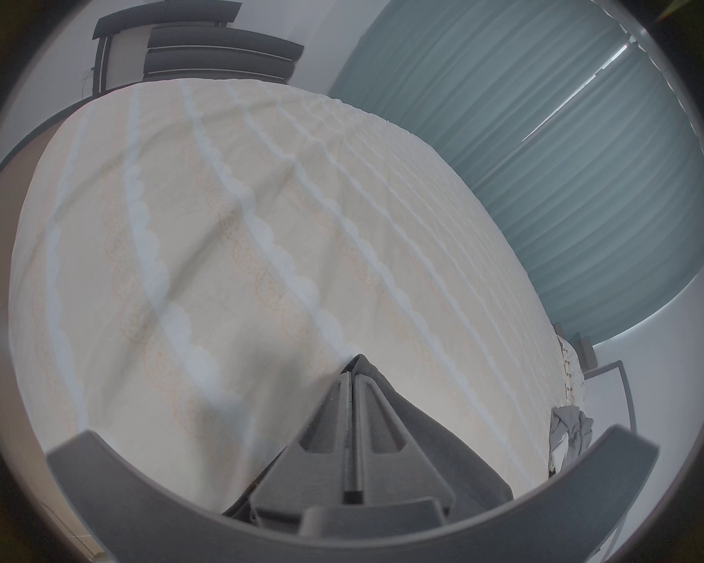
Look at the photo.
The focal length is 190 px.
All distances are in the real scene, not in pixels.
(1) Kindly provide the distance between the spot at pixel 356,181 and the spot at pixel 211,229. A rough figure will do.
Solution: ~190 mm
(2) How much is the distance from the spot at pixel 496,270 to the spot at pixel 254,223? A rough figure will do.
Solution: ~526 mm
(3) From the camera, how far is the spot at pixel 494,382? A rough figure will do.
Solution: ~206 mm
